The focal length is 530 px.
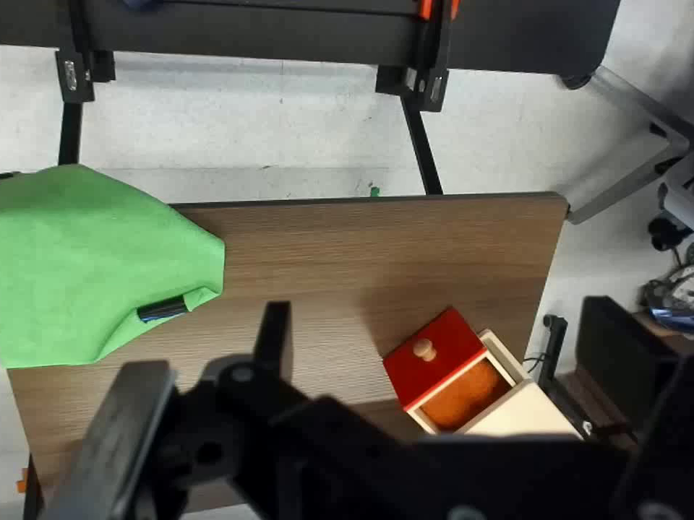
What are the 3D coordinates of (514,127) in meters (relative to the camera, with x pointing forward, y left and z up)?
(1.277, -0.403, 0.320)

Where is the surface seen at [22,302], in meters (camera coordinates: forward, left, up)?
(0.520, 0.317, -0.042)

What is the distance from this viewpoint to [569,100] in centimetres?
127.5

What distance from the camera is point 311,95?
3.847 feet

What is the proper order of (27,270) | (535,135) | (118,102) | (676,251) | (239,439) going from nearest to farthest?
(239,439), (27,270), (118,102), (535,135), (676,251)

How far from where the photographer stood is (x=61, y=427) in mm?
610

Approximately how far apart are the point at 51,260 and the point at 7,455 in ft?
3.794

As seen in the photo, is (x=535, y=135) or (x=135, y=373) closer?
(x=135, y=373)

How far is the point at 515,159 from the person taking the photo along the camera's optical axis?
132.0 centimetres

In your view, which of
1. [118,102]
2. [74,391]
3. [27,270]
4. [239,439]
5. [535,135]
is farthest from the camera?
[535,135]

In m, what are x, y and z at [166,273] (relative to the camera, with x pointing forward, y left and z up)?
(0.544, 0.185, -0.014)

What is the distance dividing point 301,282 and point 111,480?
51.2 cm

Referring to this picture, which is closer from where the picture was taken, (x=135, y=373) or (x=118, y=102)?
(x=135, y=373)

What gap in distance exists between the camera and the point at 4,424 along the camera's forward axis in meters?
1.316

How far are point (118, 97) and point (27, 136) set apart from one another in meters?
0.190

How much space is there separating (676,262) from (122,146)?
5.193 ft

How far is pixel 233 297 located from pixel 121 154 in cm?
71.4

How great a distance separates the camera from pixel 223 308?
58.9 centimetres

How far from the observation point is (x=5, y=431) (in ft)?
4.355

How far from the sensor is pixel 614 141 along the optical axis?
1.360m

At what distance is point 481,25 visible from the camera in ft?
1.639

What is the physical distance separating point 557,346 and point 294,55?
4.466 feet
